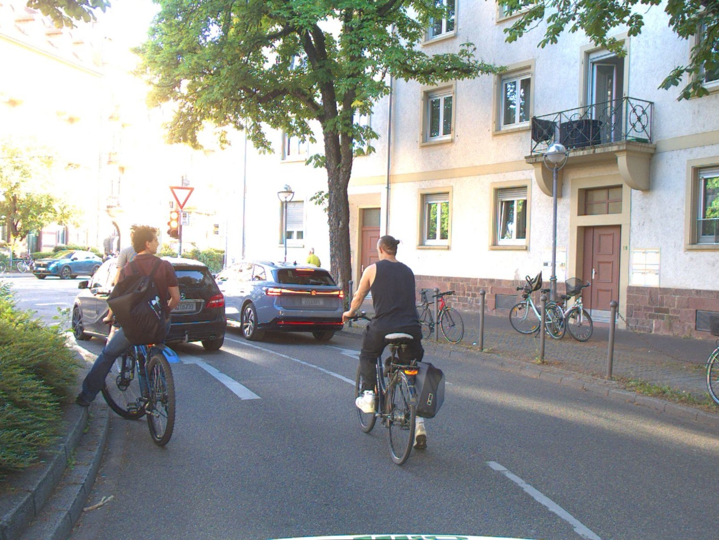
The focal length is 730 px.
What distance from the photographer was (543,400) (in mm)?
8637

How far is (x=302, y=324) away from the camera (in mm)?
13744

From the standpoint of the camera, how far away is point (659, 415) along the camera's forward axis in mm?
7956

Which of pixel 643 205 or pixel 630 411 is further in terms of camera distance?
pixel 643 205

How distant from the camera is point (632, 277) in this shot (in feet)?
53.8

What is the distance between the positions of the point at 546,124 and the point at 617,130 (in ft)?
6.29

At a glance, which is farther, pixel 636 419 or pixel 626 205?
pixel 626 205

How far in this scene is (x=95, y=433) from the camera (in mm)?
6168

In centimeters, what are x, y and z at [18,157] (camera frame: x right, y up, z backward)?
(-2253, 710, -4827)

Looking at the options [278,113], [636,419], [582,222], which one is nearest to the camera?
[636,419]

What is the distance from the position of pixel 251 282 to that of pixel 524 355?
18.5 ft

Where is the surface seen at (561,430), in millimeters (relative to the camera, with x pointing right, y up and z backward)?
(1987, -1497, -7090)

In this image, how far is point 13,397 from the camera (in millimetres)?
4845

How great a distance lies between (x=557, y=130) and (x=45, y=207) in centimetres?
3856

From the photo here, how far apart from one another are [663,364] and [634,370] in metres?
1.13

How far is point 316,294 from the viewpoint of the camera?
14.0m

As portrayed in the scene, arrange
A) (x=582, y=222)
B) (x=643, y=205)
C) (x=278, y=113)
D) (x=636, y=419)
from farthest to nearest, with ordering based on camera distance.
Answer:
(x=278, y=113)
(x=582, y=222)
(x=643, y=205)
(x=636, y=419)

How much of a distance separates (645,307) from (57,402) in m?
13.6

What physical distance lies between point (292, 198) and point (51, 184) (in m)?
28.9

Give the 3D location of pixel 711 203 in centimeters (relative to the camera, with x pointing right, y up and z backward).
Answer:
(729, 132, -1490)

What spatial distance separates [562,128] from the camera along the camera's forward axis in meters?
17.2

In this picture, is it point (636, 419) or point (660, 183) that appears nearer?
point (636, 419)

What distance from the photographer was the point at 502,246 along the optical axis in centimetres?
1989
